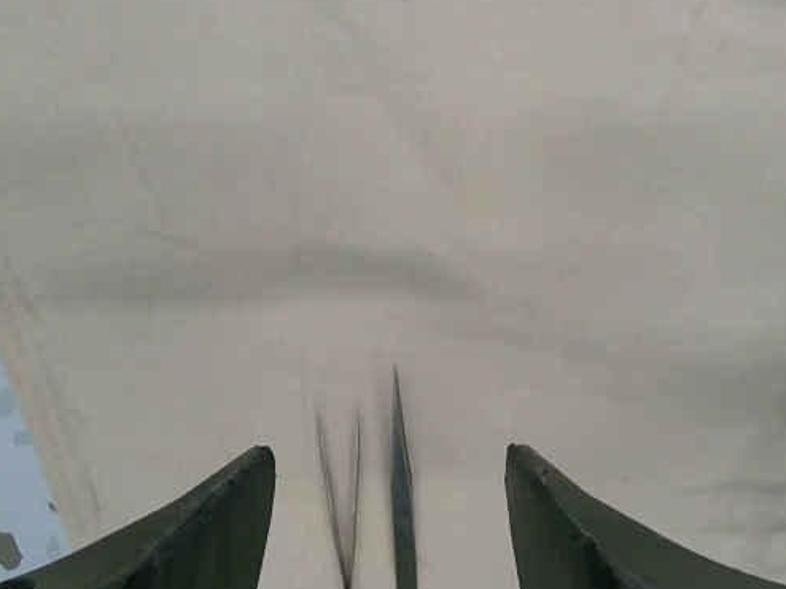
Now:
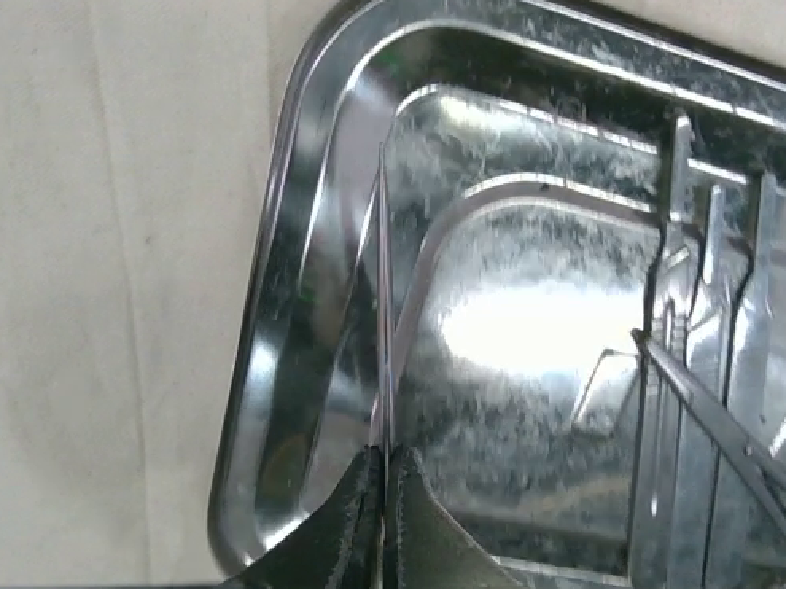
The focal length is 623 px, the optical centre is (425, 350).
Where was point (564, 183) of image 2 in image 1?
out of view
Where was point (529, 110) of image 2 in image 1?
out of view
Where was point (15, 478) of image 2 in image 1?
out of view
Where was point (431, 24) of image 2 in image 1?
out of view
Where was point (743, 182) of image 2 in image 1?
out of view
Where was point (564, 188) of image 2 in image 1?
out of view
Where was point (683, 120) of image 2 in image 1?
out of view
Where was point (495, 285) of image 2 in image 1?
out of view
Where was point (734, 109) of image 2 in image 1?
out of view
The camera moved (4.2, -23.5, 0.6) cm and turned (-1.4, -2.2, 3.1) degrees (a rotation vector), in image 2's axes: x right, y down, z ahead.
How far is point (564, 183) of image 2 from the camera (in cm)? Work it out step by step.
Match in image 1: out of view, so can't triangulate
Depth ≈ 13.8 cm
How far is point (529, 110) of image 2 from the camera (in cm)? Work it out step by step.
Match in image 1: out of view, so can't triangulate
Depth ≈ 13.1 cm
